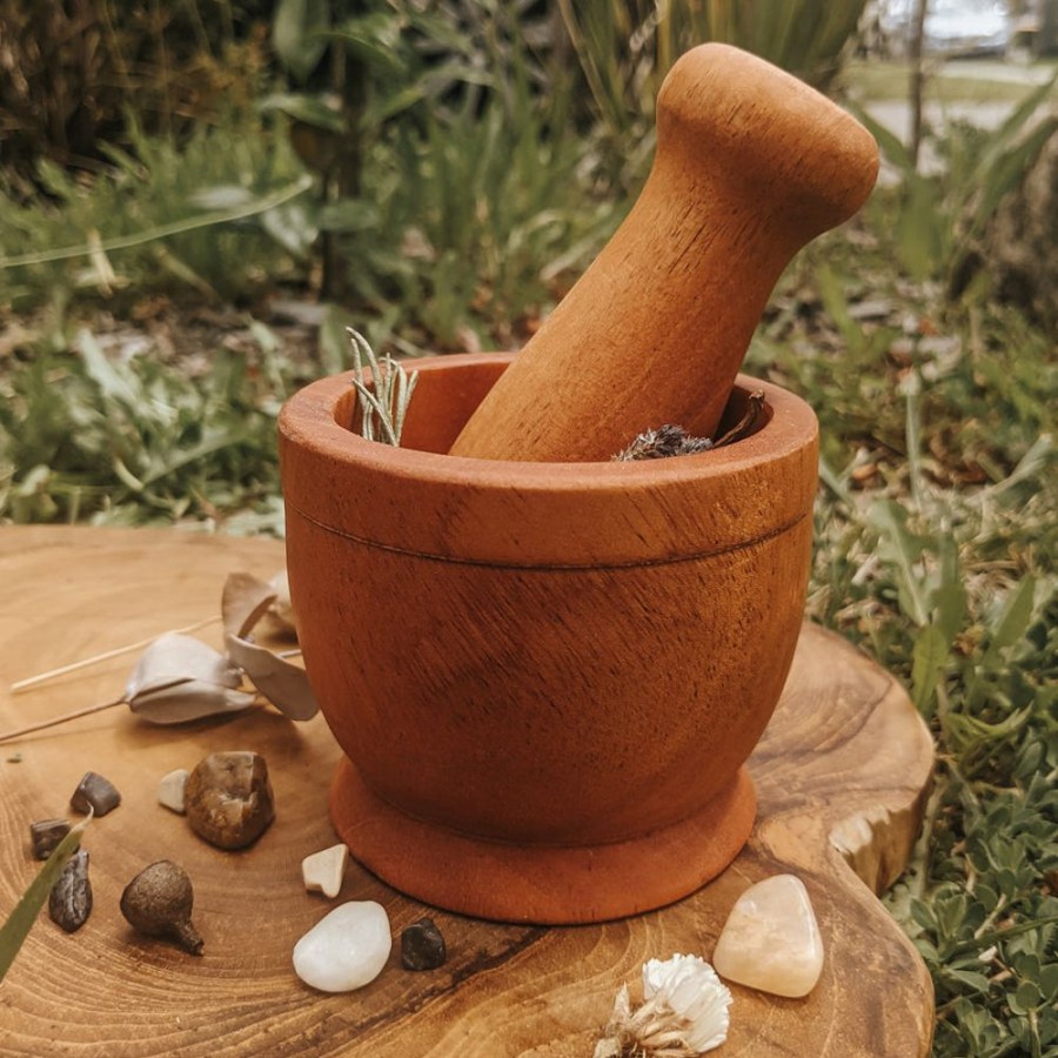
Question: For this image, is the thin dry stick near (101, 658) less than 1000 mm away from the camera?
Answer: Yep.

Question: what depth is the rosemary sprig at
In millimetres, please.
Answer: 366 mm.

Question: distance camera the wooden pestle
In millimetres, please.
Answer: 357 mm.

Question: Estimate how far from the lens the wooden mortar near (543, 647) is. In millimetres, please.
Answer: 316 mm.

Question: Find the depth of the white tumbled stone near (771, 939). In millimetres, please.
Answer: 333 mm.

